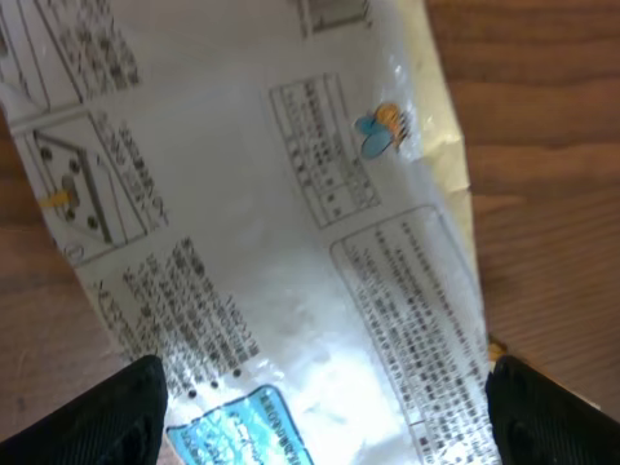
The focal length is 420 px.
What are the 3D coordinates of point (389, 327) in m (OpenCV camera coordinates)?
(0.023, 0.027, 0.120)

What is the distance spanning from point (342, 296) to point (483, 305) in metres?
0.085

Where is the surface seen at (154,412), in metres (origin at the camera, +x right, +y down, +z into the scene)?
(-0.034, 0.040, 0.093)

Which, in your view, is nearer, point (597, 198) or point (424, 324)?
point (424, 324)

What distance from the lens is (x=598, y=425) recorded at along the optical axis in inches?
2.49

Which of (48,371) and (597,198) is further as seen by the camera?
(597,198)

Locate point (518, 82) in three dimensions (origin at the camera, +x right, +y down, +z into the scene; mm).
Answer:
(84, -61, 165)

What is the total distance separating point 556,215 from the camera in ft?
0.581

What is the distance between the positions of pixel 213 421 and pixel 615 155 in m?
0.196

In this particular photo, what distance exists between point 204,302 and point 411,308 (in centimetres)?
5.8

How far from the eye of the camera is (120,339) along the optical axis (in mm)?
108

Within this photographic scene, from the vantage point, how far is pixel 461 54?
15.8 centimetres

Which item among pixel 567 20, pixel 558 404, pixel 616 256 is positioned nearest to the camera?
pixel 558 404

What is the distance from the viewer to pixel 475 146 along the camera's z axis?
0.164 m

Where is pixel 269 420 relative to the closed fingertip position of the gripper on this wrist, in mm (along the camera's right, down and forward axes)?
(-13, 17, 19)

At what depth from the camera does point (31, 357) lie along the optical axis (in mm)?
133

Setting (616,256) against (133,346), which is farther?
(616,256)

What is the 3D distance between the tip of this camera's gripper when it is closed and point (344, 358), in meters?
0.024

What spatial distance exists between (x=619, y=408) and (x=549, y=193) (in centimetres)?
11.8

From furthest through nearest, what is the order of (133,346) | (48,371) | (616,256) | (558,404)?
(616,256)
(48,371)
(133,346)
(558,404)

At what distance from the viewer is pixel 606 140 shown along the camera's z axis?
17.9cm

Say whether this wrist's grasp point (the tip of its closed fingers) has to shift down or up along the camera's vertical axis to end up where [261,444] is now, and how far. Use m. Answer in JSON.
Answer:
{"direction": "down", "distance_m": 0.024}

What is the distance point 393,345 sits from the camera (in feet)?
0.394

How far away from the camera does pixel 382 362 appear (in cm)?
12.0

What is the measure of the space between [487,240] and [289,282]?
96 mm

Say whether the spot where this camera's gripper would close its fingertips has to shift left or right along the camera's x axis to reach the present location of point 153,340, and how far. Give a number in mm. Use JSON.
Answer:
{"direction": "left", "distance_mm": 42}

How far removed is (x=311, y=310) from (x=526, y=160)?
116 millimetres
